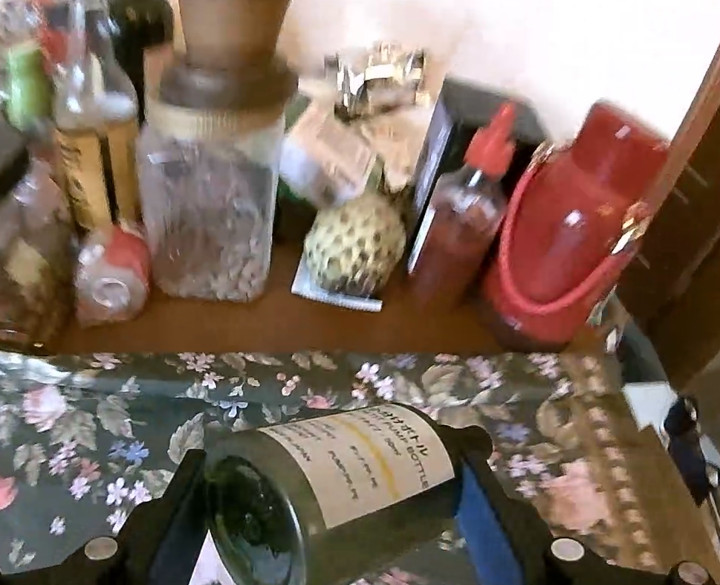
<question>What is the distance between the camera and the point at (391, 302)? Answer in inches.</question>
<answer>Maybe 14 in.</answer>
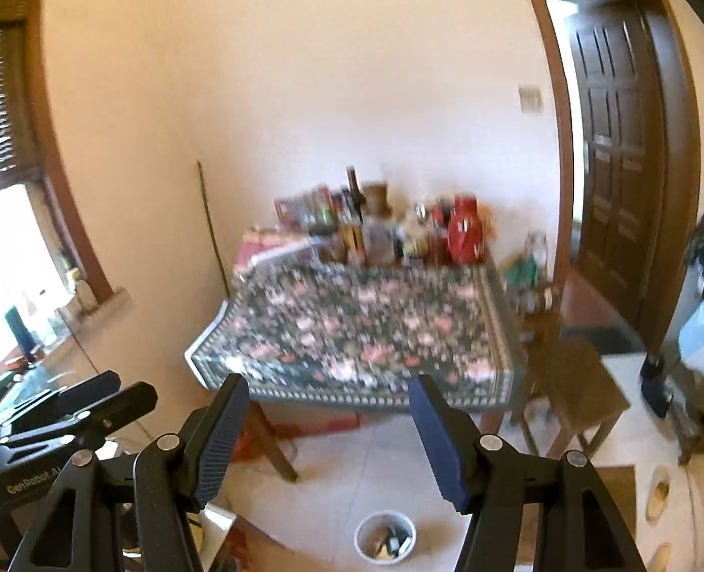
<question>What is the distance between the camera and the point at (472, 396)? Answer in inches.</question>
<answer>Maybe 21 in.</answer>
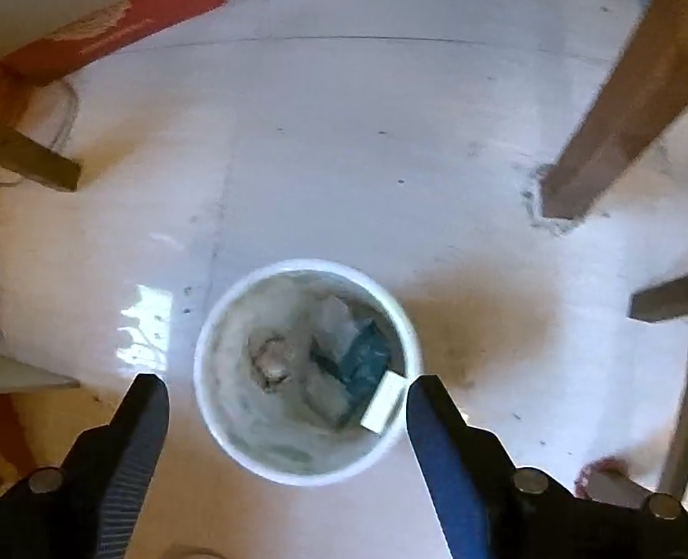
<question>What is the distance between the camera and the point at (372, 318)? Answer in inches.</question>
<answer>Maybe 18 in.</answer>
